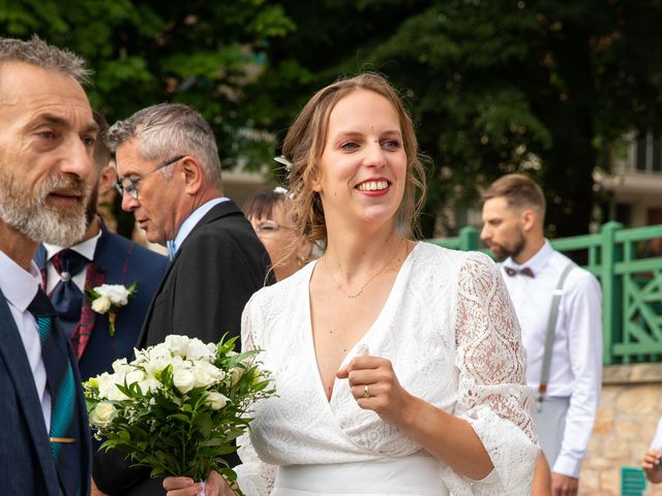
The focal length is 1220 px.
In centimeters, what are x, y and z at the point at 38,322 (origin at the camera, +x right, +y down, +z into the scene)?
(-81, 21, 338)

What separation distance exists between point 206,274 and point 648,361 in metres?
10.9

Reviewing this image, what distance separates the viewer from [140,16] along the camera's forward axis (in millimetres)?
21188

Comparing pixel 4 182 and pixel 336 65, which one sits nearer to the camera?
pixel 4 182

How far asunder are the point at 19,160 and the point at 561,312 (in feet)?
17.0

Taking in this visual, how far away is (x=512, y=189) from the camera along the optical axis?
28.2 ft

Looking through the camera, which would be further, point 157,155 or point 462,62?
point 462,62

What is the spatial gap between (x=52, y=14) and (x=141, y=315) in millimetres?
14489

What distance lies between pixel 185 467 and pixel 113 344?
2.17 m

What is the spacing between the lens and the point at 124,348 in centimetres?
586

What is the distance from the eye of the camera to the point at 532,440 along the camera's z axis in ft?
12.3

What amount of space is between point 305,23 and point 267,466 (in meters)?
19.1

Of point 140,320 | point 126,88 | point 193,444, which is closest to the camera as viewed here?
point 193,444

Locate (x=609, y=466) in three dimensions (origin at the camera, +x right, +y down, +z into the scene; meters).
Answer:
(3.04, 2.38, 13.32)

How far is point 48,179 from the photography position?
3328mm

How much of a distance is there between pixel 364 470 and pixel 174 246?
201cm

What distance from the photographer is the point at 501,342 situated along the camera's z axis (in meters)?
3.73

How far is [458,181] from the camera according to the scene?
21969mm

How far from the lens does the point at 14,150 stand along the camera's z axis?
3.28m

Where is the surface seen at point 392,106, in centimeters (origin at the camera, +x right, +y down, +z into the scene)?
(21, -47, 407)

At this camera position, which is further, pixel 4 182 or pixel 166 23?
pixel 166 23

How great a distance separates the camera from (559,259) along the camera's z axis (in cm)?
816

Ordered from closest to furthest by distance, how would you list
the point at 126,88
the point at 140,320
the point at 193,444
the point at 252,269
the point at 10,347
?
the point at 10,347, the point at 193,444, the point at 252,269, the point at 140,320, the point at 126,88
